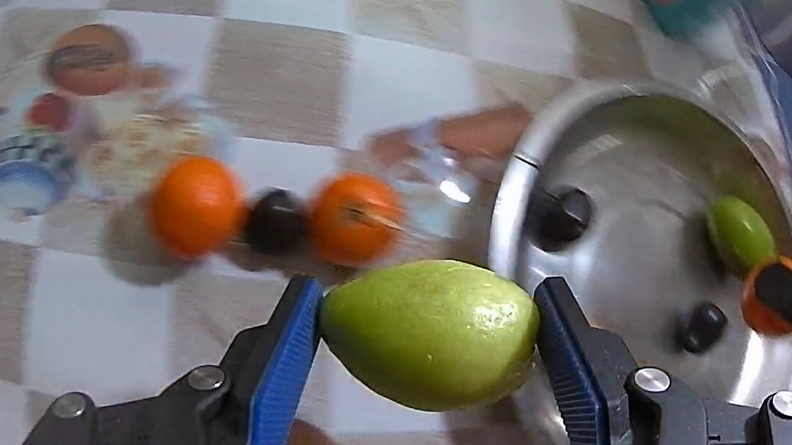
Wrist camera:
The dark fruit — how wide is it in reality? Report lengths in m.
0.025
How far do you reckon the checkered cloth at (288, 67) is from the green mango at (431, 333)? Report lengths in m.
0.164
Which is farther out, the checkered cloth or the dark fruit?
checkered cloth
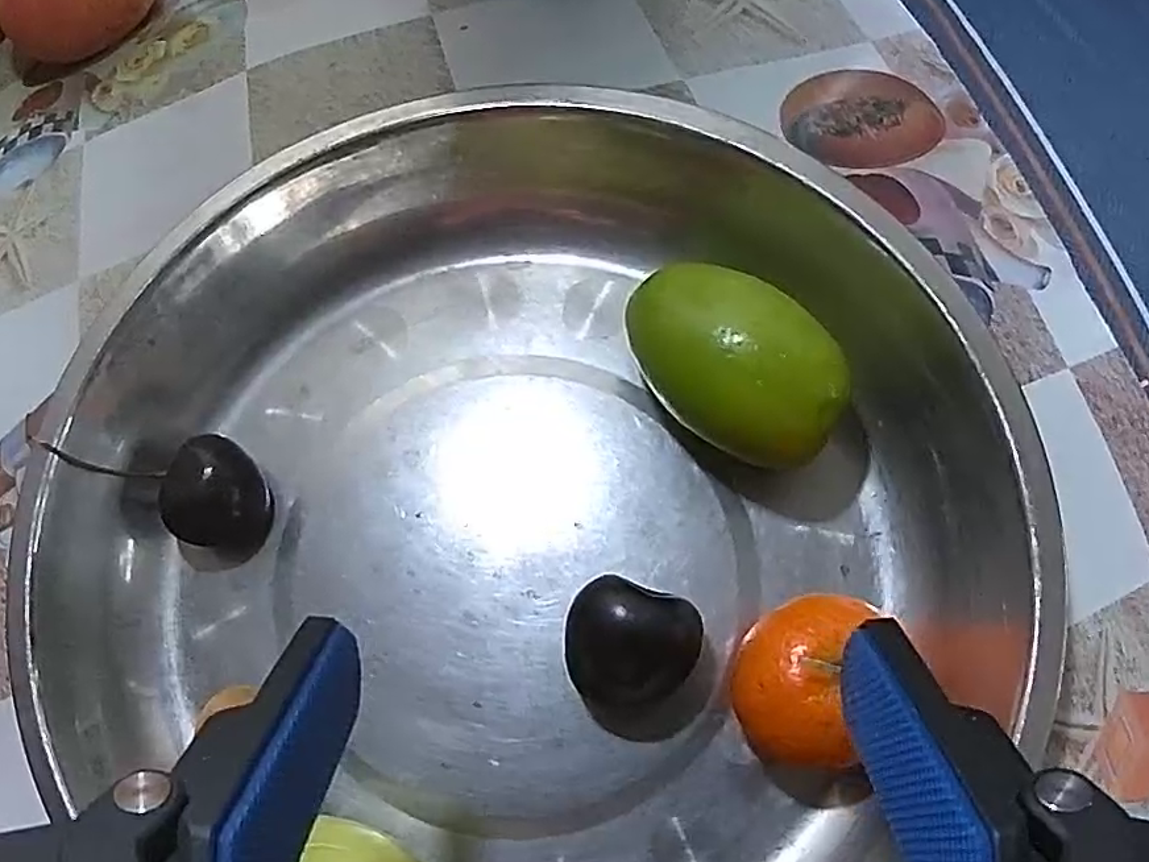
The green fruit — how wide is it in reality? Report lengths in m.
0.037
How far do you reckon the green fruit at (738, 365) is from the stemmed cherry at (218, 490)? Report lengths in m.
0.124
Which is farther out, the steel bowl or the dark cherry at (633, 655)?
steel bowl
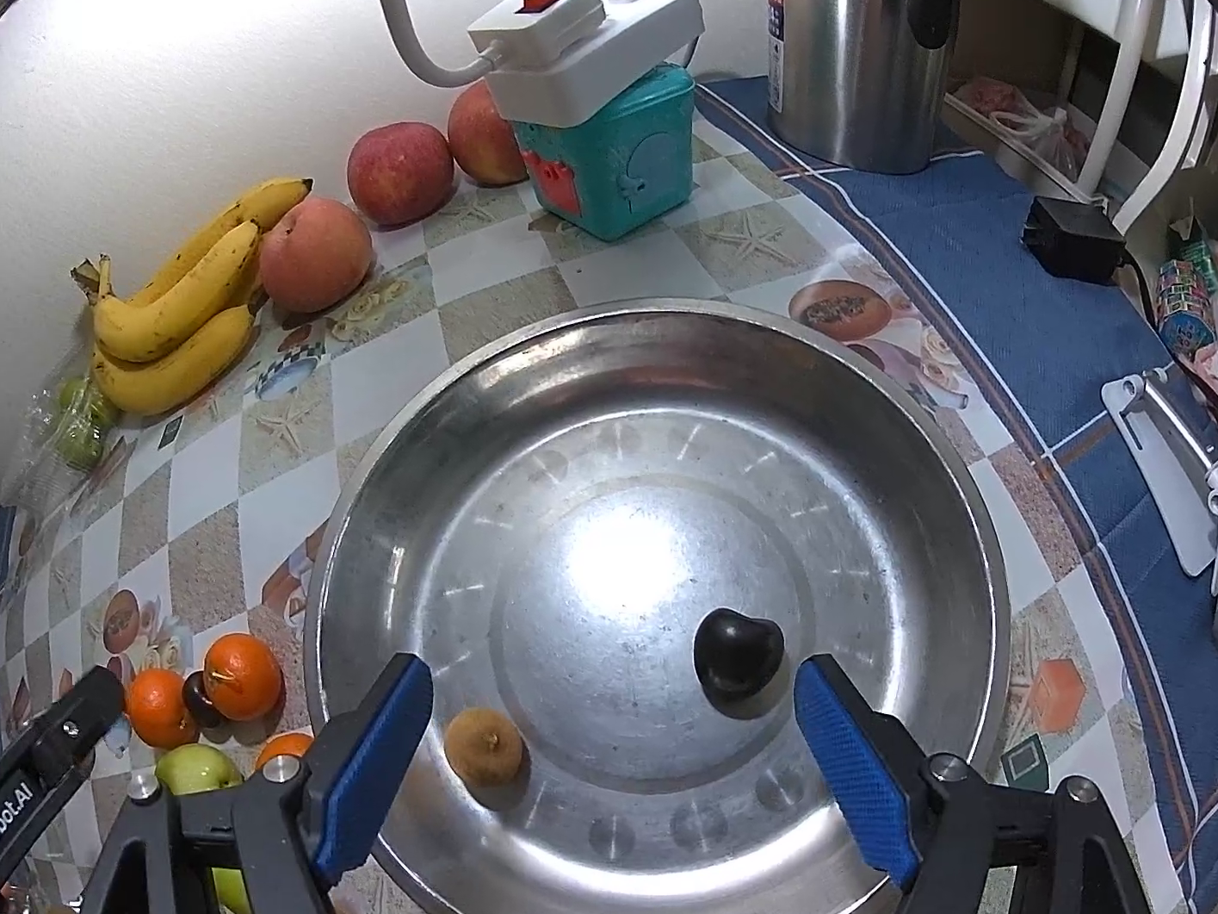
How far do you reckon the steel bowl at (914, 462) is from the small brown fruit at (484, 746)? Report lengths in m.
0.174
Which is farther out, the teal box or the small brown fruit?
teal box
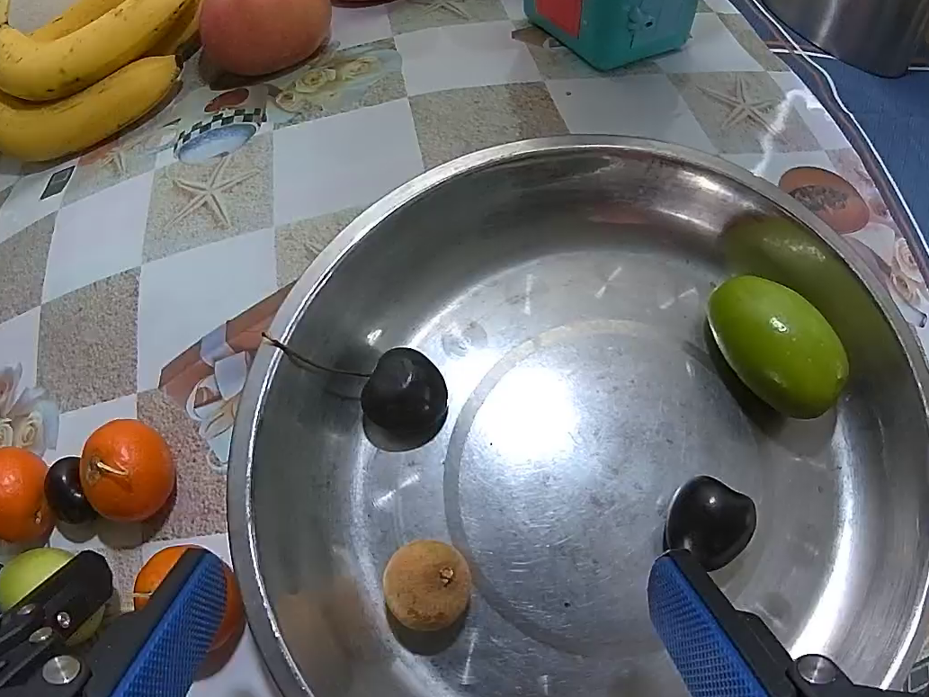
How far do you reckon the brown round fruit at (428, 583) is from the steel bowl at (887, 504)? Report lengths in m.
0.163
